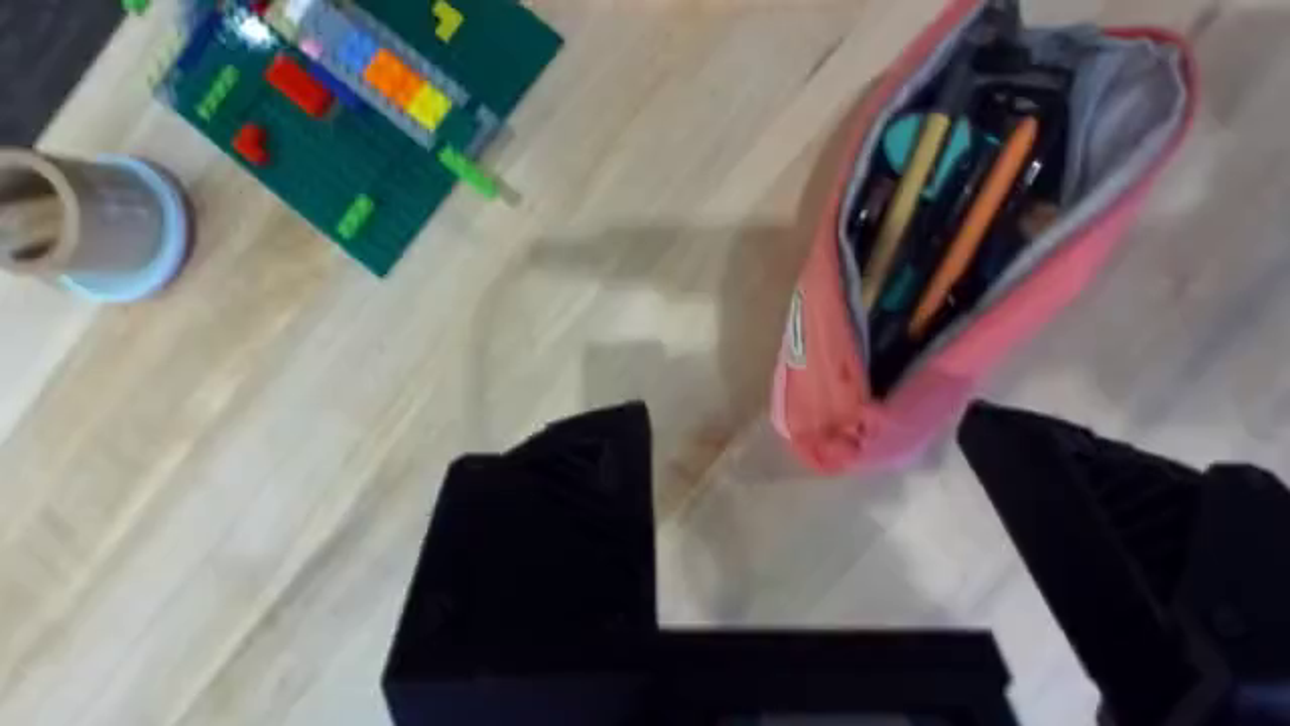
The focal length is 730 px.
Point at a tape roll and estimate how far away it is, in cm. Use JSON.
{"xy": [91, 222], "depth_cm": 34.8}
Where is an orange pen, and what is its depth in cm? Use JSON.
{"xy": [972, 218], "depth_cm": 33.4}
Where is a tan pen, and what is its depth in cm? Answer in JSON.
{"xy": [893, 222], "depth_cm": 33.6}
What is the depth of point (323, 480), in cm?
40.3
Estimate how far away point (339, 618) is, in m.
0.405
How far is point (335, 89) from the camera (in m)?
0.371
